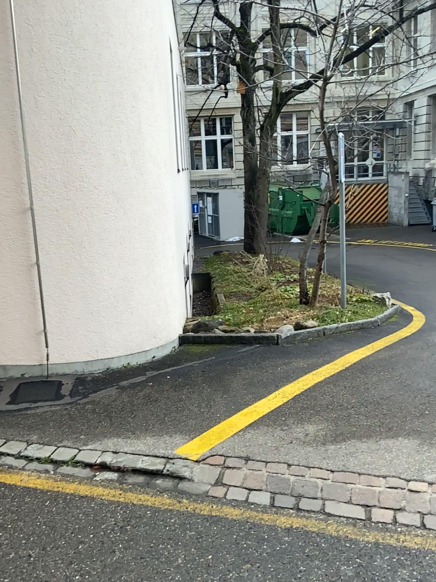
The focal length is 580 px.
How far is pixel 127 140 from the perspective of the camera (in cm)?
457

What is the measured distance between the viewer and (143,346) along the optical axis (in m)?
4.91

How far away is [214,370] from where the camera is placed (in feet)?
15.0

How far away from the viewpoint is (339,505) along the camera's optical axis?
274 centimetres

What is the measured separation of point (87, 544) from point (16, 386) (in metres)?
2.01

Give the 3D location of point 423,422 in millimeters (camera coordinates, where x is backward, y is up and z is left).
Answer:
(-3619, -813, -1273)

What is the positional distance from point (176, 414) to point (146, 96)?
2588mm

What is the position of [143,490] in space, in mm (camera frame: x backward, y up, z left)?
(-2908, -991, 370)

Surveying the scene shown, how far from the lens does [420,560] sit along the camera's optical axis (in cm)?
237

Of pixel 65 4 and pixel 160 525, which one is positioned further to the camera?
pixel 65 4

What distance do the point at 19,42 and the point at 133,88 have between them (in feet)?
3.10

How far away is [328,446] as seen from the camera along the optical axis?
3.30 m

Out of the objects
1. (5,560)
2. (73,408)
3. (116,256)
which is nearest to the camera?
(5,560)

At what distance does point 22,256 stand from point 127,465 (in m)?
1.85

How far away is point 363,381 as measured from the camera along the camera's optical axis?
14.4ft

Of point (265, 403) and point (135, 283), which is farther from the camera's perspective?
point (135, 283)

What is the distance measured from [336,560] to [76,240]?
292 cm

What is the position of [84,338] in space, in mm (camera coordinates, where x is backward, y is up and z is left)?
(-4532, -368, 1050)

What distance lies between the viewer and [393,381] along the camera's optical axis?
438cm

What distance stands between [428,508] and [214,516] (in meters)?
0.98

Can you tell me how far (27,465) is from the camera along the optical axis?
3.15 meters

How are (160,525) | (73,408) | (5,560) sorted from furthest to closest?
(73,408), (160,525), (5,560)

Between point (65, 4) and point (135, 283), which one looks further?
point (135, 283)
